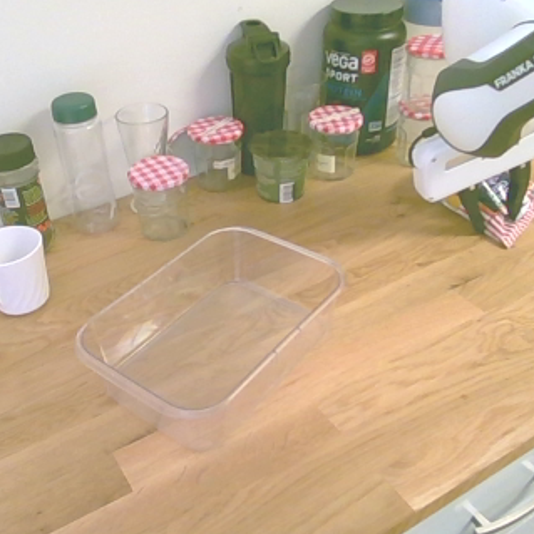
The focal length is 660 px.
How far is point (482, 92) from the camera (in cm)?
57.9
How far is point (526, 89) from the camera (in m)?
0.54
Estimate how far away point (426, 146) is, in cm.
77.4
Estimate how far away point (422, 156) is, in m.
0.78
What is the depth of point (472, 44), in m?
0.67
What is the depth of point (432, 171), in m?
0.78
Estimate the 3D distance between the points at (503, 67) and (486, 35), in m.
0.14
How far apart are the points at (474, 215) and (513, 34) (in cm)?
28.2
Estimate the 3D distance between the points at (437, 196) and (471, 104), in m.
0.23
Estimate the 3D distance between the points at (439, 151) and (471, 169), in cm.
5.7
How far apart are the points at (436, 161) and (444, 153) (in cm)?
1.3
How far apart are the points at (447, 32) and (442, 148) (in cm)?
13.3
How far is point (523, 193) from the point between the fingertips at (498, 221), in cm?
5.3
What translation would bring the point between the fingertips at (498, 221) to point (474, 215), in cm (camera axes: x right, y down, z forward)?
-4.4, -0.6, -3.3
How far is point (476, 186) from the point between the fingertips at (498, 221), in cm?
9.1
